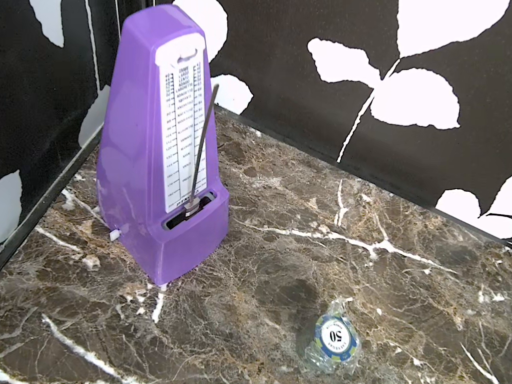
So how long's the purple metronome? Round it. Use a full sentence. The object referred to as the purple metronome is roughly 20 cm long.
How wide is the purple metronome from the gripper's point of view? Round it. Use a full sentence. Width-wise, the purple metronome comes in at 9 cm.
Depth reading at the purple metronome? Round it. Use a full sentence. The camera sees the purple metronome at a depth of 22 cm.
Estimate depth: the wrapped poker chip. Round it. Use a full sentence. From the look of it, the wrapped poker chip is 29 cm from the camera.
